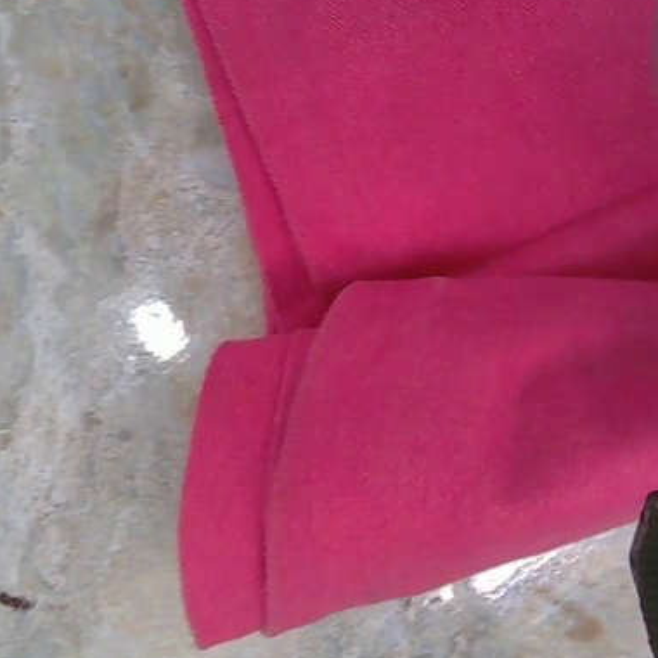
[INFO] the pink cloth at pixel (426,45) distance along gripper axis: 0.145 metres
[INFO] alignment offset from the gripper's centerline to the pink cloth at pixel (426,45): right: 0.035 metres and up: 0.049 metres
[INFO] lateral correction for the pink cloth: right
